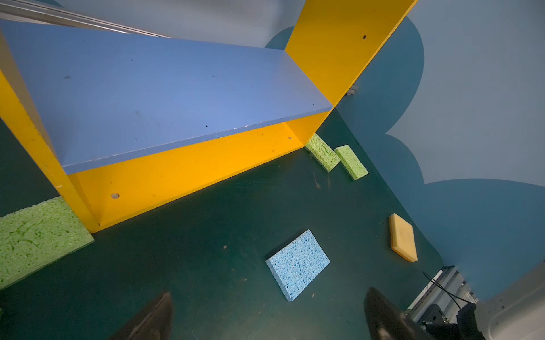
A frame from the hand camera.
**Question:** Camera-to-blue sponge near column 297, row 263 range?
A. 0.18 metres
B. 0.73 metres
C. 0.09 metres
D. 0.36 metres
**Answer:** D

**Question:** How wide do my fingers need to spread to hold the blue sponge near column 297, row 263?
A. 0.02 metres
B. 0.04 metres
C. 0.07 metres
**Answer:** C

